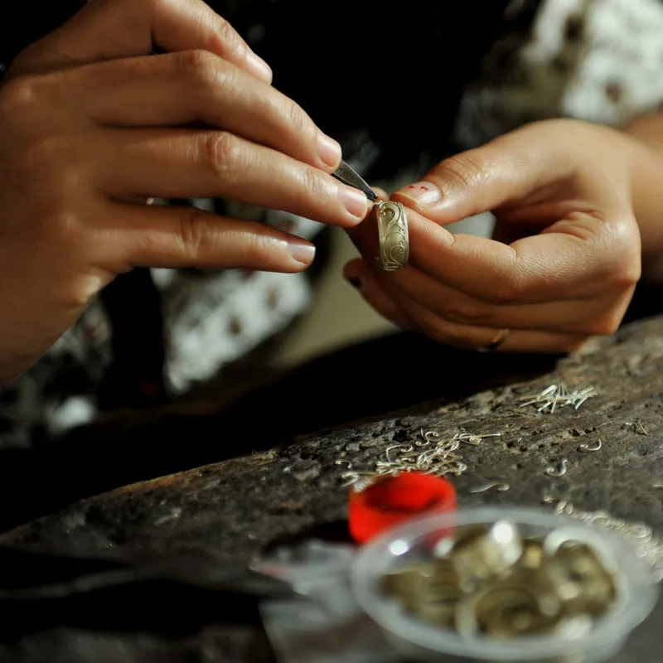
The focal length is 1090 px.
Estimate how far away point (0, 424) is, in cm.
39.9
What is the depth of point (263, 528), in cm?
27.9
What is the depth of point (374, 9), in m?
0.431
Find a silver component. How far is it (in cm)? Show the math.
Pixel: (392, 234)
Edge pixels: (389, 200), (395, 269)
Size in pixels = sqrt((395 - 389)**2 + (269 - 200)**2) = 69 px
Physical size ~ 2.0 cm
Distance from the camera = focal length * physical size / size in pixels = 1090 * 2.0 / 69 = 31.6 cm
